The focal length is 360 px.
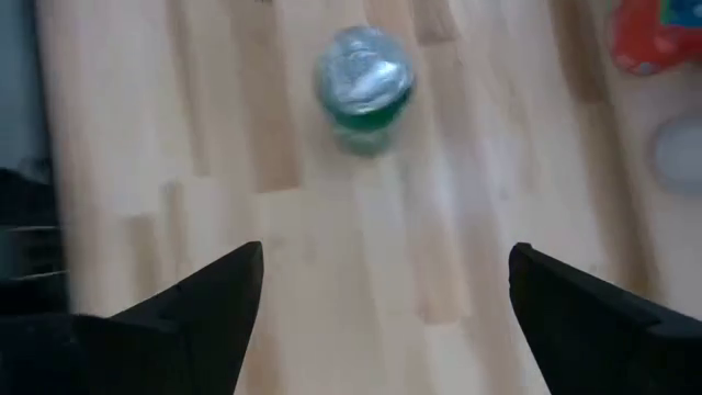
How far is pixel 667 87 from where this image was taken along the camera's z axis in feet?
0.944

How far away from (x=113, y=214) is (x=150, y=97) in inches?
4.24

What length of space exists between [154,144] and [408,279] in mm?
245

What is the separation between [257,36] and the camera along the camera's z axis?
0.316m

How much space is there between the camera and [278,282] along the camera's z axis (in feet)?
0.934

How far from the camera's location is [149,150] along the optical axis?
30.1 centimetres

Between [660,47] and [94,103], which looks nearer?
[660,47]

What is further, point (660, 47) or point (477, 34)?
point (477, 34)

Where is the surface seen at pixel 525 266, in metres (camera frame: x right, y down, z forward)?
(0.045, 0.017, 0.093)

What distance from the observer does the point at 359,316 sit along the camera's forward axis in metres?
0.280

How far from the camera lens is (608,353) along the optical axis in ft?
0.221

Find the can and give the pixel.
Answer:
(365, 81)

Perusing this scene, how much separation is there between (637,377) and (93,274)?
353 millimetres

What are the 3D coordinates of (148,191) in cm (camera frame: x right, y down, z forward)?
(-17.4, -0.8, 29.4)

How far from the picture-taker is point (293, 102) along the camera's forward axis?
0.997ft

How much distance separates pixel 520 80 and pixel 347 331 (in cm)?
25.8

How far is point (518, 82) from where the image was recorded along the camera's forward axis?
0.996ft
